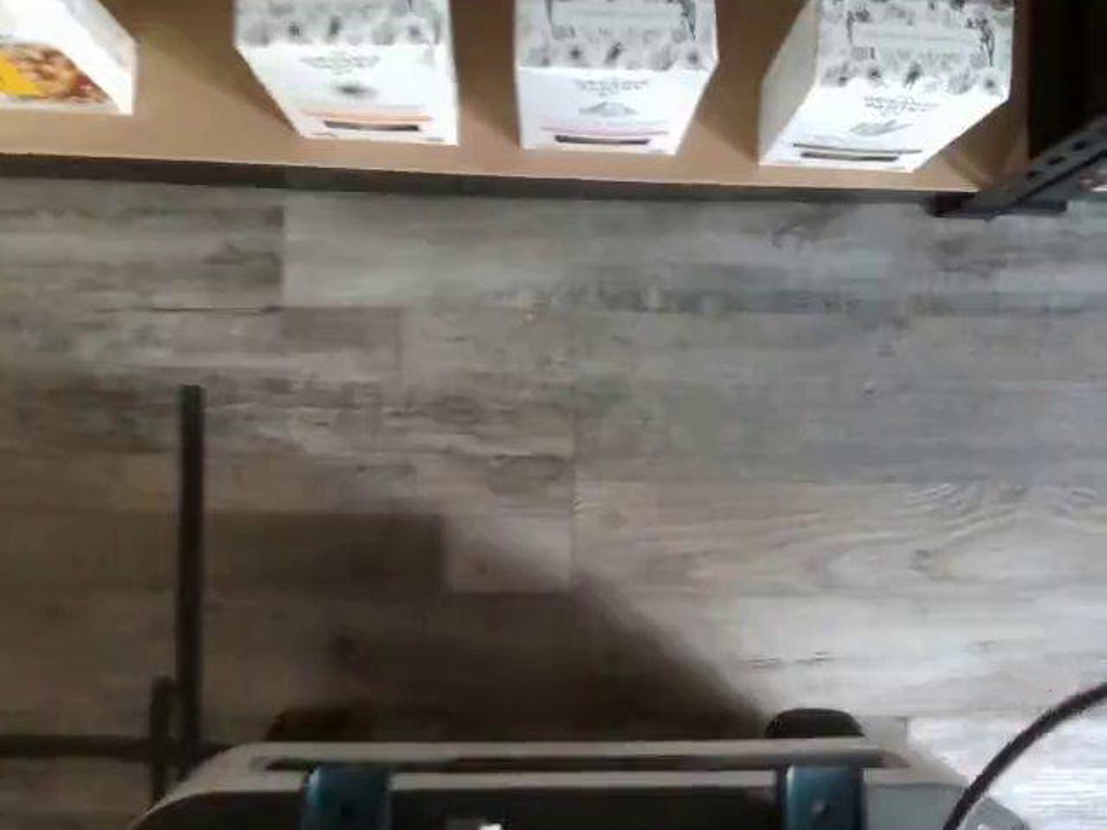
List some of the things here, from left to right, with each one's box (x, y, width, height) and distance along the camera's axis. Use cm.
1. white food box: [0, 0, 137, 114]; 69.1 cm
2. white food box: [235, 0, 223, 145]; 66.5 cm
3. white food box: [515, 0, 203, 156]; 64.0 cm
4. white food box: [759, 0, 256, 171]; 63.5 cm

